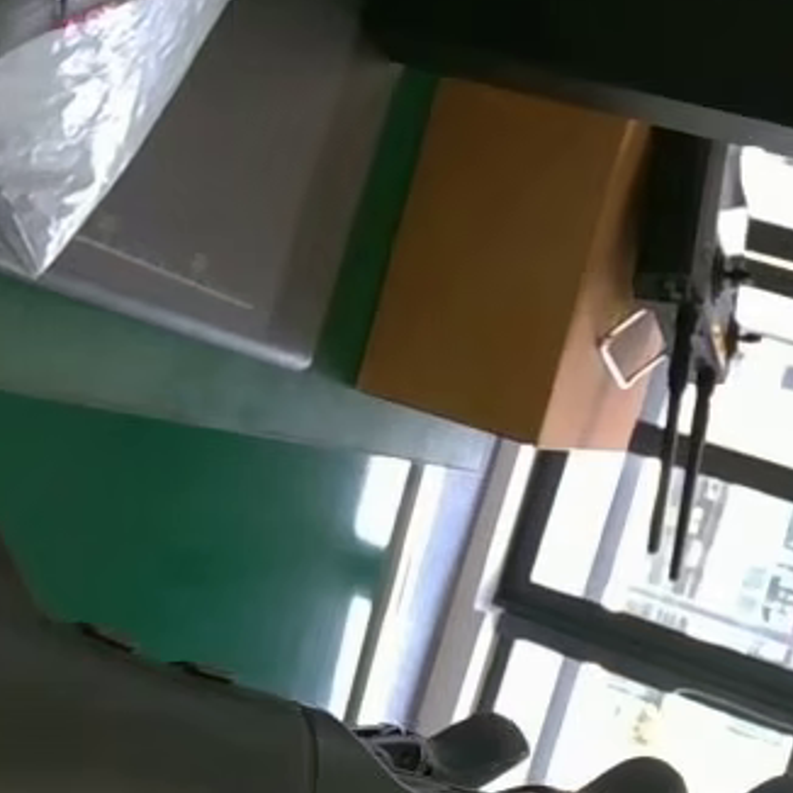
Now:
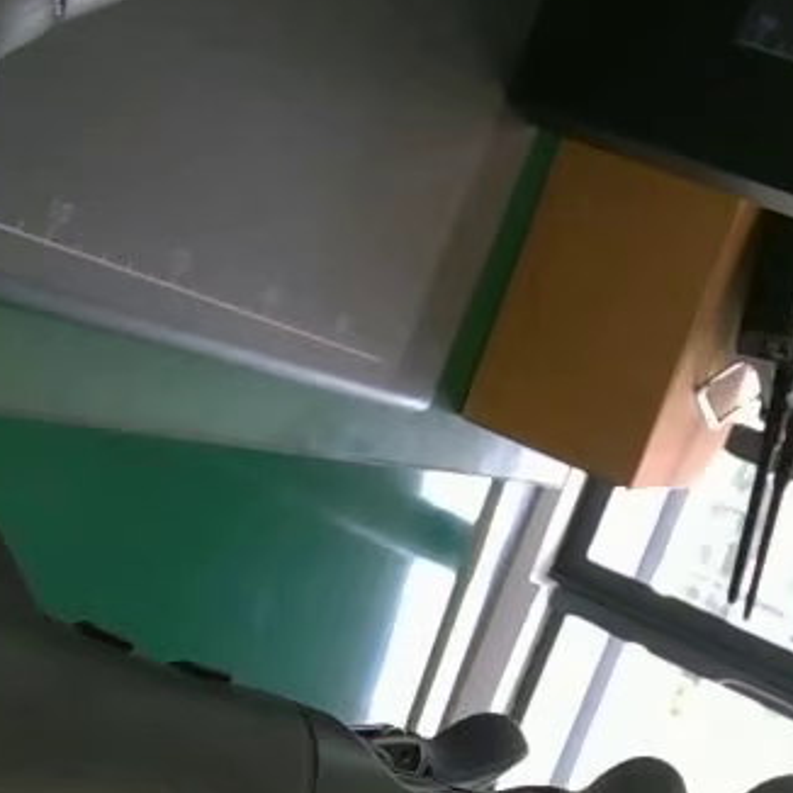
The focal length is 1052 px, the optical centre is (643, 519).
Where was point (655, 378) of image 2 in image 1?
[553, 329]
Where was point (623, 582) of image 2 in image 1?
[572, 602]
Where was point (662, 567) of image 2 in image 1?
[611, 586]
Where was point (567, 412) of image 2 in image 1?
[465, 370]
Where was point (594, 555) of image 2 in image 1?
[538, 577]
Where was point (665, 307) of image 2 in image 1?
[556, 253]
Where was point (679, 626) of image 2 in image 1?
[633, 642]
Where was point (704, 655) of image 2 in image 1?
[661, 669]
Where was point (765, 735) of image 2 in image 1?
[725, 743]
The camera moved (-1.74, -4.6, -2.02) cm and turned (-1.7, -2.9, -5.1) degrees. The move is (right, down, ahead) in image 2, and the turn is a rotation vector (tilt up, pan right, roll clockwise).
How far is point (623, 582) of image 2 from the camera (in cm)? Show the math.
In image 1: (572, 602)
Lens distortion: small
Corrected for the turn = (572, 602) rotated by (1.7, 2.9, 5.1) degrees = (620, 566)
Disparity in y = 566 - 582 = -16 px
Pixels from centre = 566 - 519 = 47 px
Depth = (focal length * move down - pixels from centre * move ahead) / disparity = (1052 * (-4.6) - 47 * (-2.02)) / (-16) = (-4839.2 - (-94.94)) / (-16) = -4744.26 / (-16) = 296.5 cm
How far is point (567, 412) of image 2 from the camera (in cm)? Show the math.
In image 1: (465, 370)
Lens distortion: small
Corrected for the turn = (465, 370) rotated by (1.7, 2.9, 5.1) degrees = (534, 326)
Disparity in y = 326 - 412 = -86 px
Pixels from centre = 326 - 519 = -193 px
Depth = (focal length * move down - pixels from centre * move ahead) / disparity = (1052 * (-4.6) - (-193) * (-2.02)) / (-86) = (-4839.2 - 389.86) / (-86) = -5229.06 / (-86) = 60.8 cm
